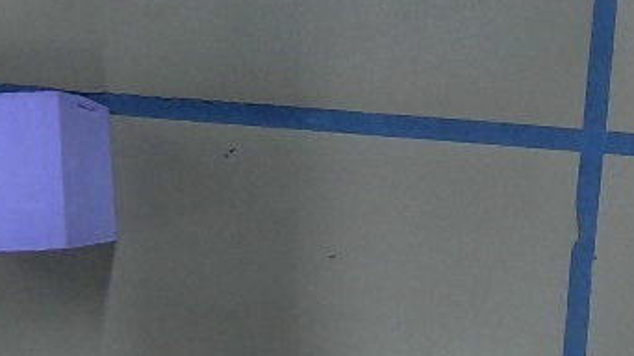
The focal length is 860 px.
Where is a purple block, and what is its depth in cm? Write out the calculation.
Pixel: (10, 167)
Edges: (6, 93), (14, 248)
Apparent span = sqrt((14 - 6)**2 + (248 - 93)**2) = 155 px
True span ~ 5.9 cm
Distance from the camera = focal length * true span / apparent span = 860 * 5.9 / 155 = 32.7 cm
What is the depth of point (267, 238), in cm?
38.3
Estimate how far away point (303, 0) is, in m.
0.38
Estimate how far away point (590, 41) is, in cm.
37.9
